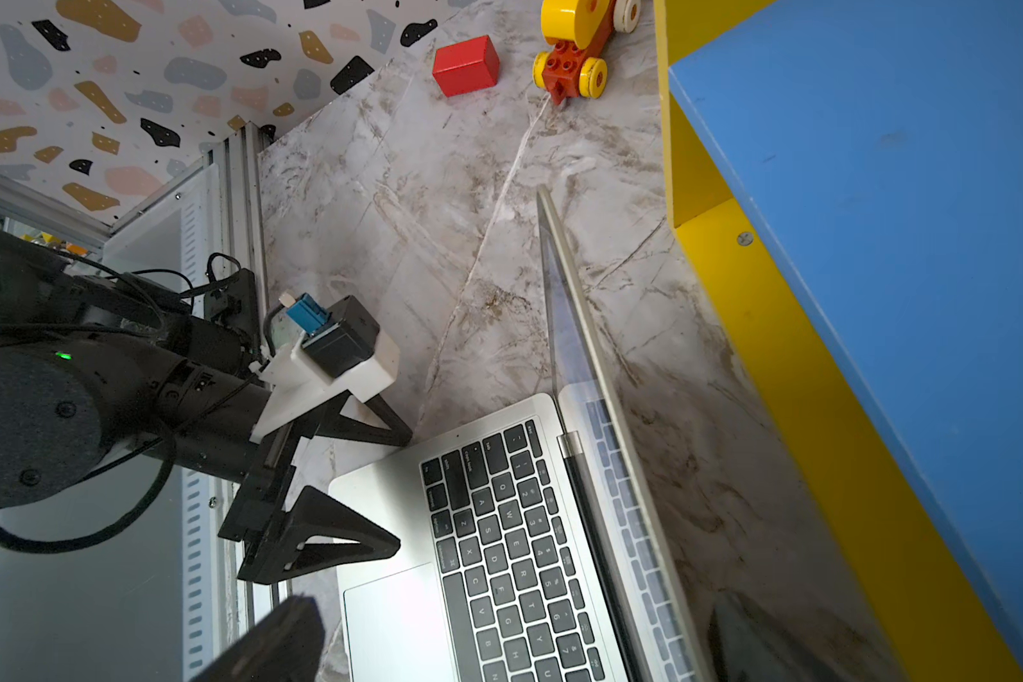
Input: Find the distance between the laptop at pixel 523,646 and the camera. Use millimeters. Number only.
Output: 290
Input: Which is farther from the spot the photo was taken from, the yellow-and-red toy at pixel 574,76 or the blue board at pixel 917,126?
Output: yellow-and-red toy
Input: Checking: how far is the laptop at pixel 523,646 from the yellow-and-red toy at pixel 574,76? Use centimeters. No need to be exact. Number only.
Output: 41
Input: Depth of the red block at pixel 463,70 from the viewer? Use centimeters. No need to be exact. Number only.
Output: 42
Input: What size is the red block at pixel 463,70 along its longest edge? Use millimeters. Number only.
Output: 65
